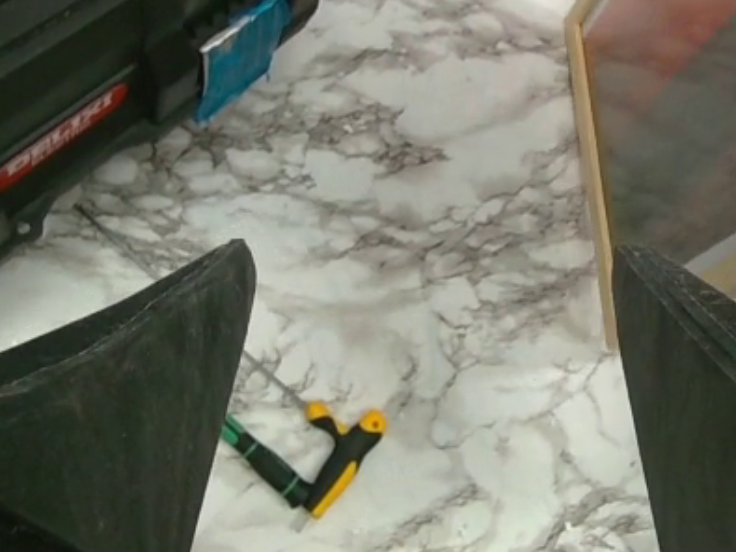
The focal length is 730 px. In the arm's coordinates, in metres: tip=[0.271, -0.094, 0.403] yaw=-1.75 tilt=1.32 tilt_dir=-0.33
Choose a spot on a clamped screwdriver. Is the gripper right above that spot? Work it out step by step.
Clamped screwdriver: at (354, 442)
Where the gripper would land: (165, 415)
Error right in the picture ~ 0.123 m
Error up in the picture ~ -0.014 m
Picture right, in the arm's axes = (cos(yaw), sin(yaw)) = (cos(-1.75), sin(-1.75)) = (-0.178, -0.984)
Picture up, in the arm's axes = (-sin(yaw), cos(yaw)) = (0.984, -0.178)
Move = error right * picture right + error up * picture up = 0.123 * (-0.178, -0.984) + (-0.014) * (0.984, -0.178) = (-0.036, -0.119) m
Target = tip + move = (0.271, -0.094) + (-0.036, -0.119) = (0.235, -0.213) m
Length of the move = sqrt((-0.036)**2 + (-0.119)**2) = 0.124 m
Lined up (within 0.02 m)? 0.124 >= 0.02, so no
